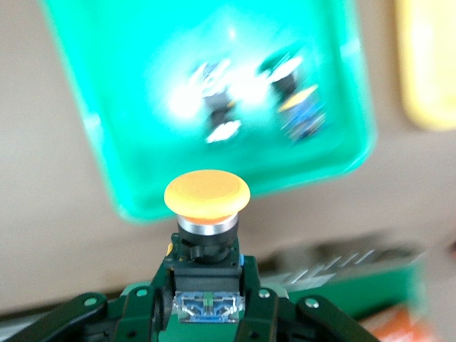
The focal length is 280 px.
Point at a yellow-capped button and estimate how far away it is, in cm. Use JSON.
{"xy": [206, 196], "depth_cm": 12.8}
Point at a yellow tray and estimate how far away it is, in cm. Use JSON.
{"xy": [426, 21], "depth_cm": 25.0}
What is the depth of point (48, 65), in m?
0.268
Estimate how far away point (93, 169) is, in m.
0.288
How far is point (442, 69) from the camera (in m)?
0.259
